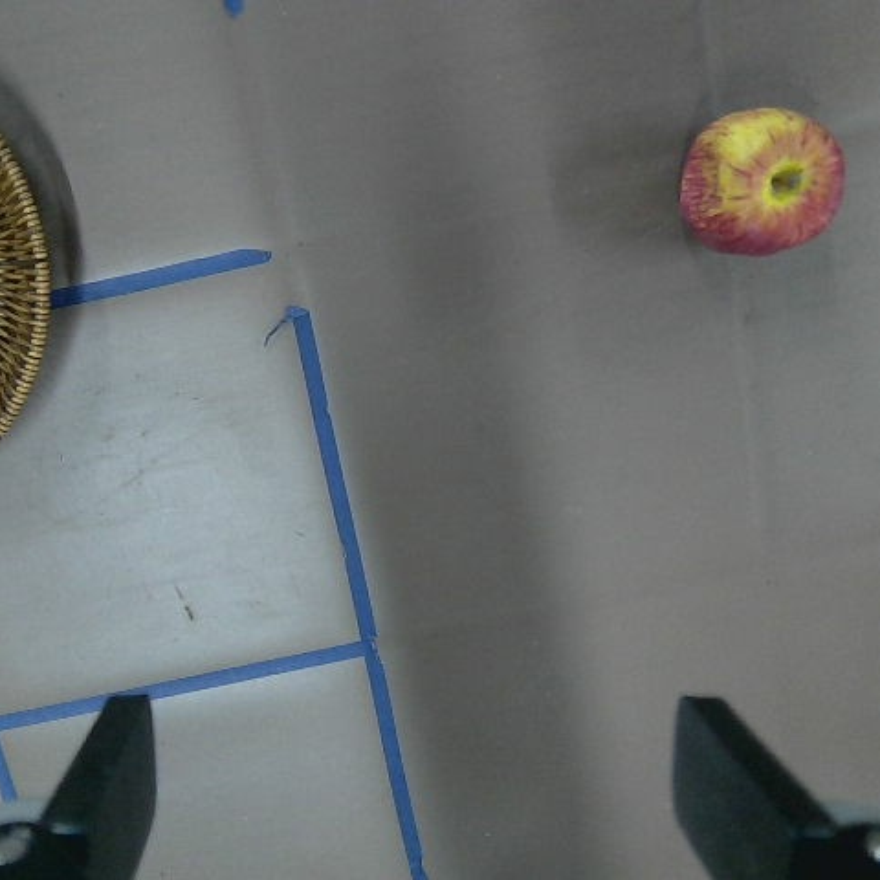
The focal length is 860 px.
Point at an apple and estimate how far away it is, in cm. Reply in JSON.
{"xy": [763, 182], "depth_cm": 40.4}
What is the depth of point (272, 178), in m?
0.45
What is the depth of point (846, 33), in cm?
44.4
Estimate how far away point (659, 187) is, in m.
0.46
